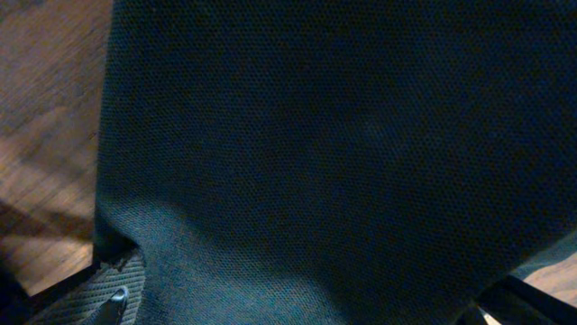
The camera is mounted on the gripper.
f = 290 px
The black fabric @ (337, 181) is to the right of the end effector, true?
yes

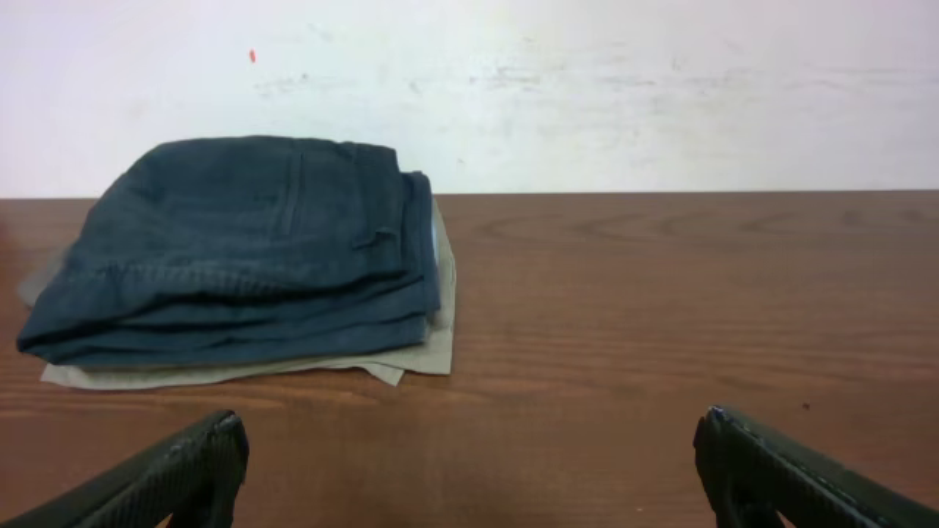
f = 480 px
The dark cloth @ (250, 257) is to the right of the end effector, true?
no

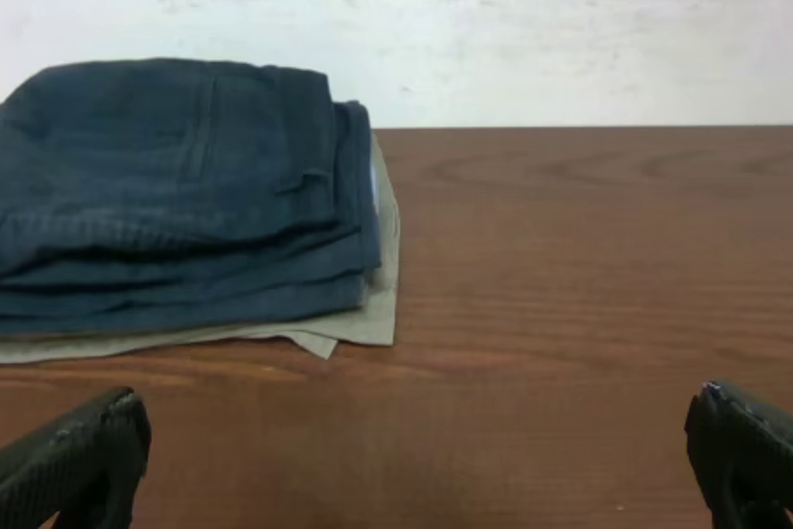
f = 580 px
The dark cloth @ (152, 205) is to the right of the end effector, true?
no

